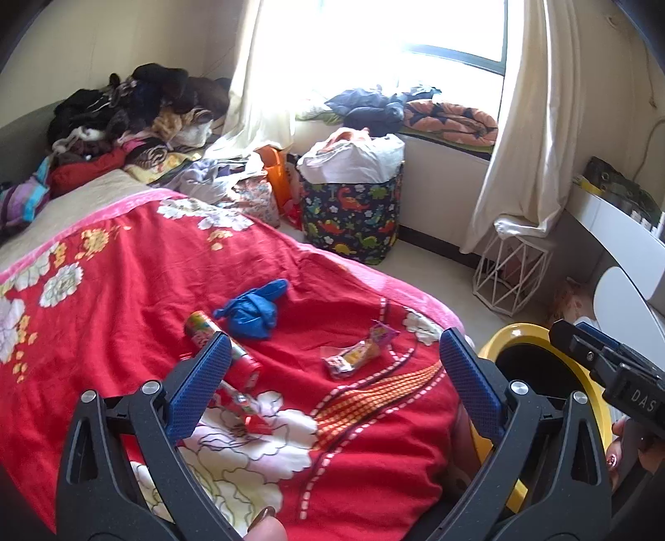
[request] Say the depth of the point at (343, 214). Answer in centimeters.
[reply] about 116.2 centimeters
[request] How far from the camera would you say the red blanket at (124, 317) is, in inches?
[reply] about 8.3 inches
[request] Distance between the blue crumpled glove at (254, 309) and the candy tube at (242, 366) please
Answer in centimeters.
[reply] about 7.0 centimeters
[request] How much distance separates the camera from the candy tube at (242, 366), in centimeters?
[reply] about 19.9 centimeters
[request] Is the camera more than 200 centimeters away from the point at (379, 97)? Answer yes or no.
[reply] no
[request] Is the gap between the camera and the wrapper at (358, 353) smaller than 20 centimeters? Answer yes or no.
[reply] no
